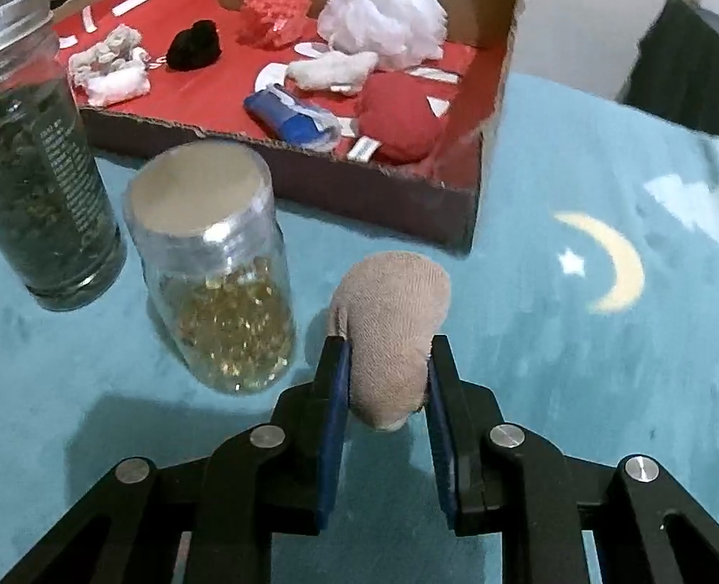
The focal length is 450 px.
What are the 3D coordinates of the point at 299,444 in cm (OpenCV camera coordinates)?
(-1.2, 2.9, 8.1)

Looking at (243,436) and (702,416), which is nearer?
(243,436)

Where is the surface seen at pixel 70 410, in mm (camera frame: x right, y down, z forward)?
(-110, 48, 140)

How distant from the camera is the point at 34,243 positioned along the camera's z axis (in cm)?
13.7

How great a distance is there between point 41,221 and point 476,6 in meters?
0.357

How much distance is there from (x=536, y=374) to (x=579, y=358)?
0.022m

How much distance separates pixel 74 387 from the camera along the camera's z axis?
0.480 feet

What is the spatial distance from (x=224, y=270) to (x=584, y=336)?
0.475 feet

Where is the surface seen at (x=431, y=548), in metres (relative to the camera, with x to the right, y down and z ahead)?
(0.021, 0.080, 0.121)

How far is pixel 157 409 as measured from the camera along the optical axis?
14.5 cm

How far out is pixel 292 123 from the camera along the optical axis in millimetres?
221

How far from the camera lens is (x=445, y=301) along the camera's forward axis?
0.124m

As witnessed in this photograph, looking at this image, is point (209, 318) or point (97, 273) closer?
point (209, 318)

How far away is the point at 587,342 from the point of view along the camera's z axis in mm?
169

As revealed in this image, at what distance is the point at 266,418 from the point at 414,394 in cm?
5.7

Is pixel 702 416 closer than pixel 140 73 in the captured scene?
Yes

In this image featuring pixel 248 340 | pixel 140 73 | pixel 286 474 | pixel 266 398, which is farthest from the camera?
pixel 140 73

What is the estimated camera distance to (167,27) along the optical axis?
338 mm

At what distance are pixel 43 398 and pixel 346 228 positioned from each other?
6.04 inches

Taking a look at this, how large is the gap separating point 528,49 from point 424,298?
1.233 meters

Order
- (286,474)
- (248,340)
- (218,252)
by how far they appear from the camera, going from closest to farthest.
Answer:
1. (286,474)
2. (218,252)
3. (248,340)

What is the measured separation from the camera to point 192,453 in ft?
0.449

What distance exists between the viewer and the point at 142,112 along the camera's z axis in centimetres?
25.4
